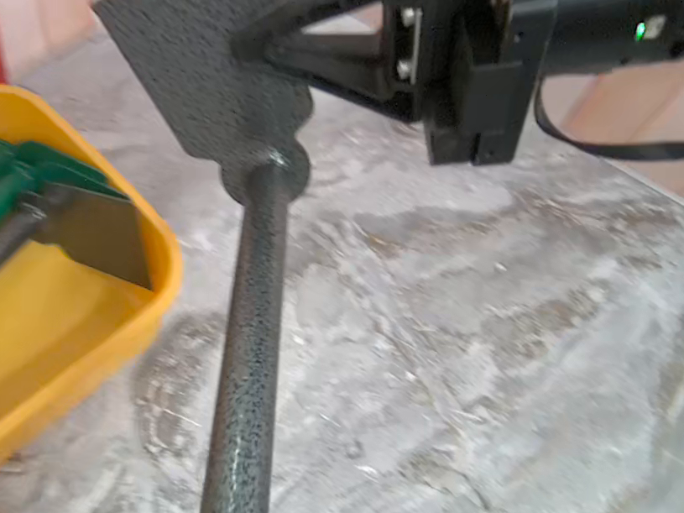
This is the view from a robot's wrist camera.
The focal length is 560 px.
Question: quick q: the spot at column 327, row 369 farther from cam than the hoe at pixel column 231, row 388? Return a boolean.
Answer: True

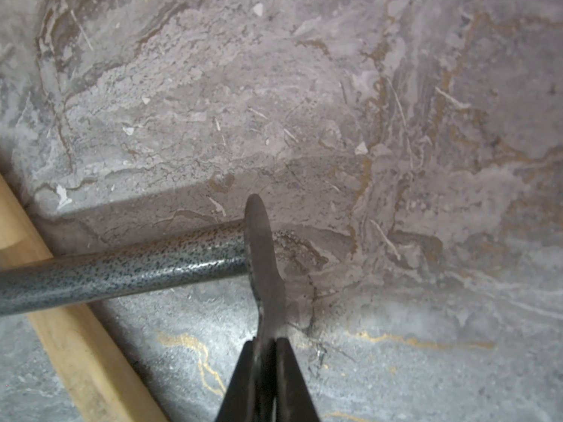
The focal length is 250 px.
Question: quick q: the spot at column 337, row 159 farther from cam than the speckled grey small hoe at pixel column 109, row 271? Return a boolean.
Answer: True

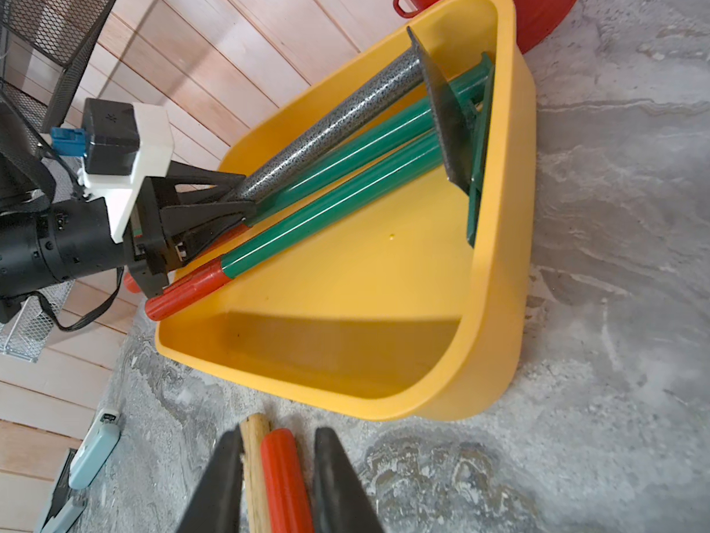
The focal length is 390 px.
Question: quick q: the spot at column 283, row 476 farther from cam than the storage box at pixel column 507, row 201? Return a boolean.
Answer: True

